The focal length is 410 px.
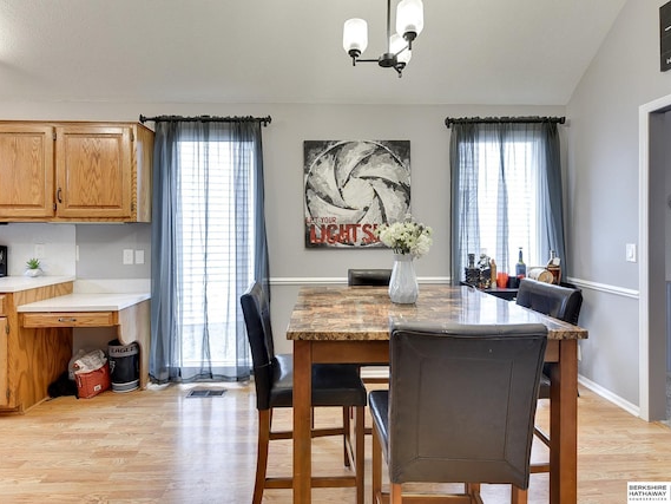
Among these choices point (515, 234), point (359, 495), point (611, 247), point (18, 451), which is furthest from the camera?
point (515, 234)

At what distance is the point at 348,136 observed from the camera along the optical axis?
3584mm

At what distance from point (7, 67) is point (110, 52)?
2.79 ft

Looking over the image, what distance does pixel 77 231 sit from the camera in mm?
3534

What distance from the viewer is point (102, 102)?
11.5 feet

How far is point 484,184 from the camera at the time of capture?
3.60 metres

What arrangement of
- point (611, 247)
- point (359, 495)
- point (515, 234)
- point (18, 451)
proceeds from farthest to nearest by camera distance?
point (515, 234) > point (611, 247) > point (18, 451) > point (359, 495)

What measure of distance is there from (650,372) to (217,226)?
131 inches

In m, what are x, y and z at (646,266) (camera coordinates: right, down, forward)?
(2.04, 0.09, 2.70)

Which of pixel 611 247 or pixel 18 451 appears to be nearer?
pixel 18 451

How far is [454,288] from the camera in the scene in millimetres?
2630

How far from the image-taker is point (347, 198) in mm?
3561

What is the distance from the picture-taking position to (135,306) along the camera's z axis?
10.7ft

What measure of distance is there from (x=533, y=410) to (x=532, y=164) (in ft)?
9.40

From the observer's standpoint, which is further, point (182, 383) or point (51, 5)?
point (182, 383)

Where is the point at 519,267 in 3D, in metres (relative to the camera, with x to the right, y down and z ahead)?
(1.57, 0.13, 3.51)

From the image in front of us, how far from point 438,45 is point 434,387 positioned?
9.18 feet

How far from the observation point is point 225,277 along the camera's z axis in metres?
3.49

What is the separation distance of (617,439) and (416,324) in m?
2.14

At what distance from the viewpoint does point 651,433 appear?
2.55 meters

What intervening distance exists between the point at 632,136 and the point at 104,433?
401 cm

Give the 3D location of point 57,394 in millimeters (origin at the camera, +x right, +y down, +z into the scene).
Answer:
(-2173, 1113, 3212)
